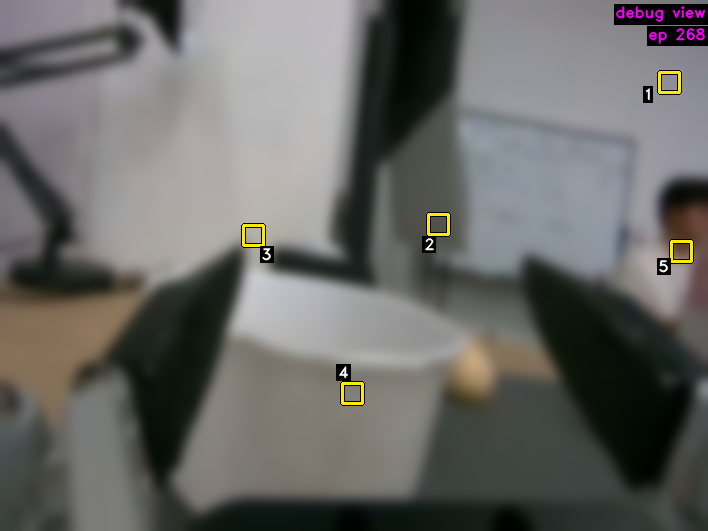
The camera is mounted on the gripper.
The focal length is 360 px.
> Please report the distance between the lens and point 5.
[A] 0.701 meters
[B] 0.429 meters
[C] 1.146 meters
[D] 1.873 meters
[D]
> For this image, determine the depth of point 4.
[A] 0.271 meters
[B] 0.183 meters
[B]
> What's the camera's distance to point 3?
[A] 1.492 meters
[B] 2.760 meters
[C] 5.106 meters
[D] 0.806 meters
[D]
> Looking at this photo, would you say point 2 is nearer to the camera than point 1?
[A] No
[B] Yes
[B]
